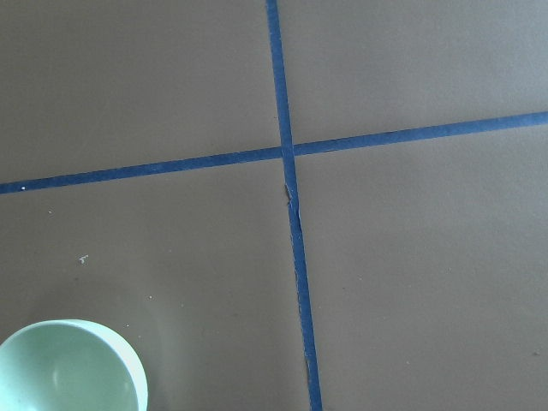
the spot at pixel (x=1, y=288) camera range: 38 cm
the spot at pixel (x=467, y=46) depth from viewpoint: 34 cm
the spot at pixel (x=494, y=71) distance to camera: 33 cm
the spot at pixel (x=77, y=13) z-depth: 37 cm
real distance the spot at pixel (x=310, y=24) to the spot at pixel (x=467, y=46): 14 cm
